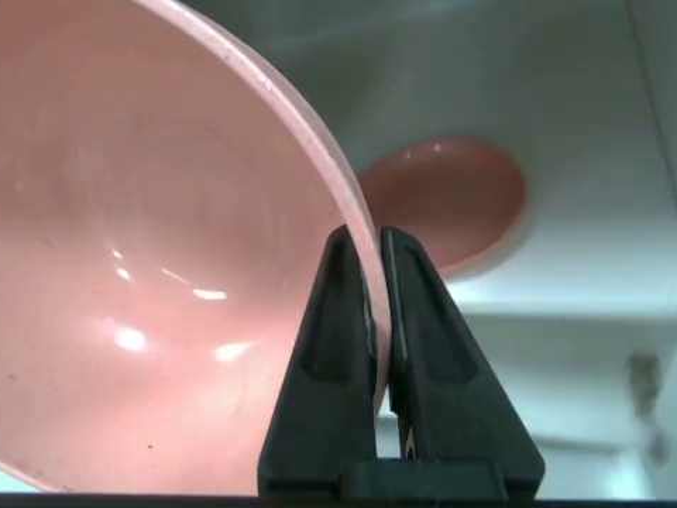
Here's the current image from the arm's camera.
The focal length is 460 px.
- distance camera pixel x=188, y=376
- 17.4 cm
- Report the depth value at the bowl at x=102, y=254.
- 17.5 cm
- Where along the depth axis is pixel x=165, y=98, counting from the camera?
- 14.0 cm
